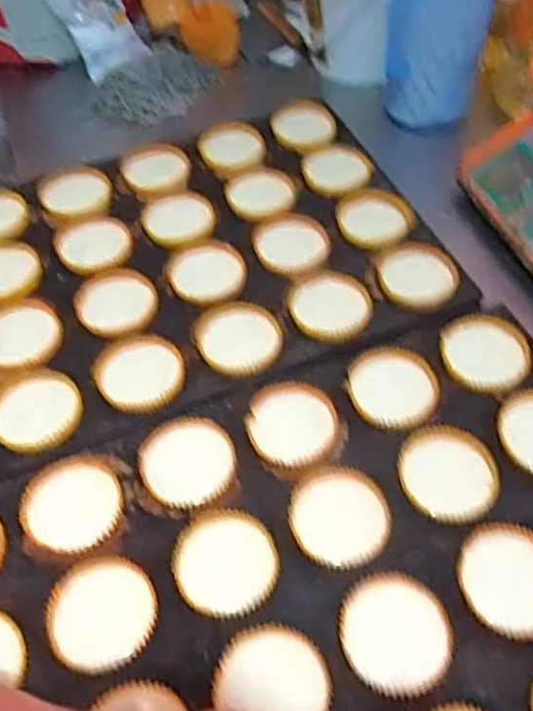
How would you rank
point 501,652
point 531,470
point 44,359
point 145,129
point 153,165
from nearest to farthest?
point 501,652 < point 531,470 < point 44,359 < point 153,165 < point 145,129

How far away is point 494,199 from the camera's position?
0.715 meters

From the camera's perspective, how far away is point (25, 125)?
1030mm

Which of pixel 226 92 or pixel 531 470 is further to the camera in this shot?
pixel 226 92

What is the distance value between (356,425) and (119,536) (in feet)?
0.701

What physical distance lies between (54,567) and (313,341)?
0.969 feet

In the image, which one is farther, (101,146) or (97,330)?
(101,146)

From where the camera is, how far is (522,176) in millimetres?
722

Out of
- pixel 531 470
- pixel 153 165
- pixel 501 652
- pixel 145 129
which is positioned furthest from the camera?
pixel 145 129

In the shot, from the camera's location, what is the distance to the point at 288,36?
1.012 meters

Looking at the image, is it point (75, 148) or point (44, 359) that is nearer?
point (44, 359)

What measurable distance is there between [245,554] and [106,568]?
10.5cm

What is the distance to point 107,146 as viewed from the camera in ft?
3.248

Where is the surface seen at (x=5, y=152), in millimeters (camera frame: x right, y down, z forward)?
(-410, -320, 1058)

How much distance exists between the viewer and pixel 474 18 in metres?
0.780

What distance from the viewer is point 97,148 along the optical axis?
998mm

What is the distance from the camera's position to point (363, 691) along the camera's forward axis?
44.0 cm

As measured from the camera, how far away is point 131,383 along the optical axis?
2.000ft

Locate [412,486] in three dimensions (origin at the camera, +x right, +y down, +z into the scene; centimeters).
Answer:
(11.7, 10.5, 51.9)

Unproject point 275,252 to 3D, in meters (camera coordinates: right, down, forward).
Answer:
(0.010, -0.109, 0.699)

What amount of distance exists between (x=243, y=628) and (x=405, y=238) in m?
0.433

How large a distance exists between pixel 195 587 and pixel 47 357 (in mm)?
274

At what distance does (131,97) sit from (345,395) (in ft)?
1.933
